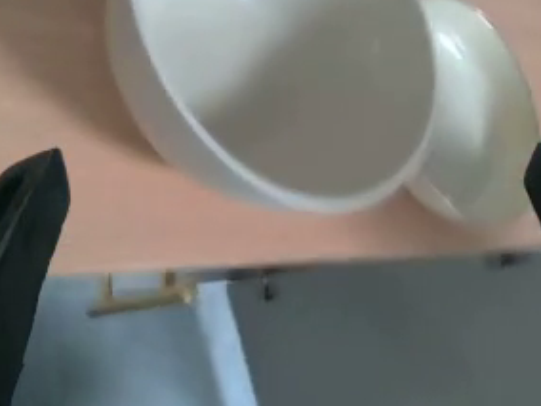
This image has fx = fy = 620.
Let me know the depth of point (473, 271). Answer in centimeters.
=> 67.5
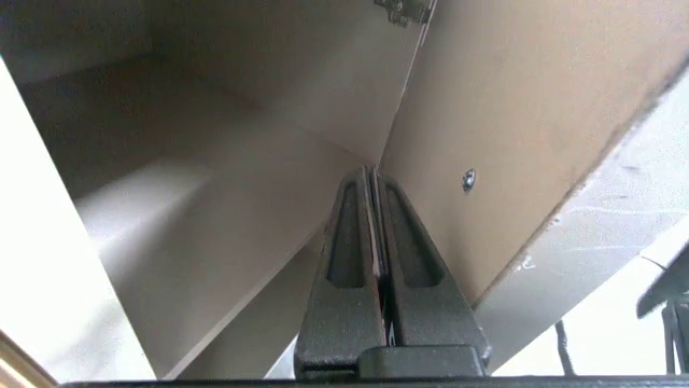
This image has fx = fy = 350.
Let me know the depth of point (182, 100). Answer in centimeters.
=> 56.4
